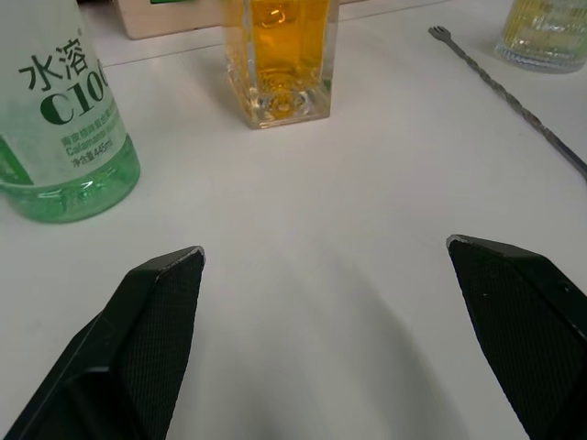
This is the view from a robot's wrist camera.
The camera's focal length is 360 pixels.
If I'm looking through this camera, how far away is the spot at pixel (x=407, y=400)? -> about 11.0cm
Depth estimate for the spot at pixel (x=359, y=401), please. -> about 11.1cm
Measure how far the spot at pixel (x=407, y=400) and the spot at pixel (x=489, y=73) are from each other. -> about 26.0cm
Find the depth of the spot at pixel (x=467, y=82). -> about 26.3cm
